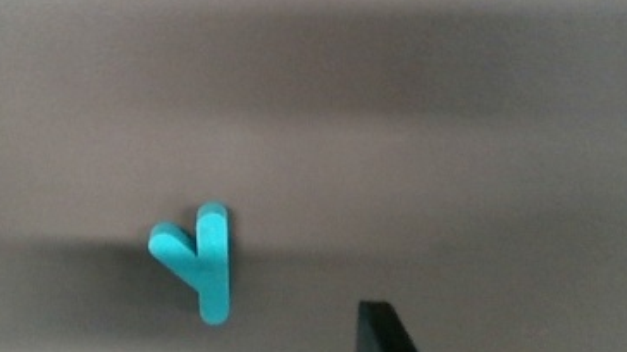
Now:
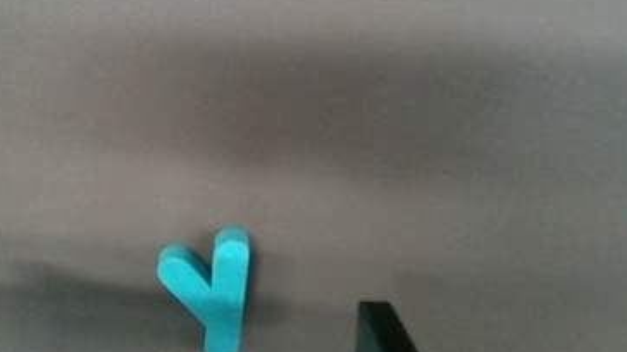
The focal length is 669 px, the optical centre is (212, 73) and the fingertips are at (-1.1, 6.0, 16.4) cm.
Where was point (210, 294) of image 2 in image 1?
[198, 265]
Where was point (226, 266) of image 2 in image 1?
[210, 239]
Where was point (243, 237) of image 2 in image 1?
[224, 210]
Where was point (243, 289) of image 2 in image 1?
[227, 259]
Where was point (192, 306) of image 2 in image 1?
[183, 275]
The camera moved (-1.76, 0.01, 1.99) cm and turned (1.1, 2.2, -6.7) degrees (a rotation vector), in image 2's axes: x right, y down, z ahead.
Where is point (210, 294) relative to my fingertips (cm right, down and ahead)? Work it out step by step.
Same point in image 1: (198, 265)
Lens distortion: small
Without the rotation = (198, 265) rotated by (-1.1, -2.2, 6.7) degrees = (149, 275)
Disparity in x = 149 − 210 = -61 px
Pixels from centre = 149 − 212 = -63 px
Depth = (focal length × move right − pixels from centre × move ahead) ÷ disparity = (669 × (-1.76) − (-63) × 1.99) ÷ (-61) = (-1177.44 − (-125.37)) ÷ (-61) = -1052.07 ÷ (-61) = 17.2 cm
Right of the camera = (x − centre x) × depth ÷ focal length = (210 − 212) × 17.2 ÷ 669 = -0.1 cm
Down from the camera = (y − centre y) × depth ÷ focal length = (294 − 73) × 17.2 ÷ 669 = 5.7 cm
From the fingertips = (right, down, depth) − fingertips = (-0.1, 5.7, 17.2) − (-1.1, 6.0, 16.4) = (1.0, -0.3, 0.8) cm
Between the fingers? maybe
